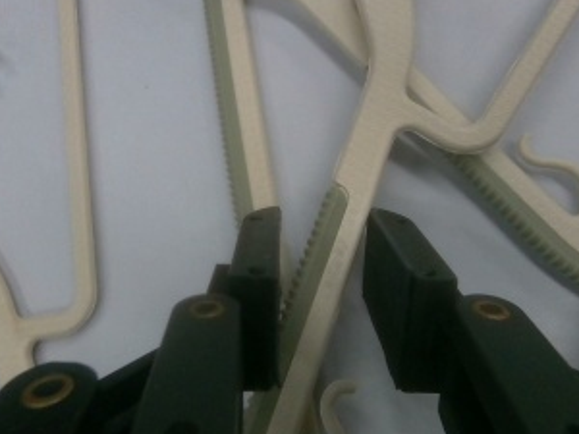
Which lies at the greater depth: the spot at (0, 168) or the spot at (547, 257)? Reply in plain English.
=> Between the spot at (0, 168) and the spot at (547, 257), the one lying at greater depth is the spot at (0, 168).
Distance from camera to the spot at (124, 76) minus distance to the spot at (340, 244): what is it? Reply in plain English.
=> Compared with the spot at (340, 244), the spot at (124, 76) is farther from the lens by 47 mm.
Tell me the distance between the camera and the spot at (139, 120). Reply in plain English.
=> The spot at (139, 120) is at a depth of 134 mm.
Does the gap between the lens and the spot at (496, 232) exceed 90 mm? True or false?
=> true
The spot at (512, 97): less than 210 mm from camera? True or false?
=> true
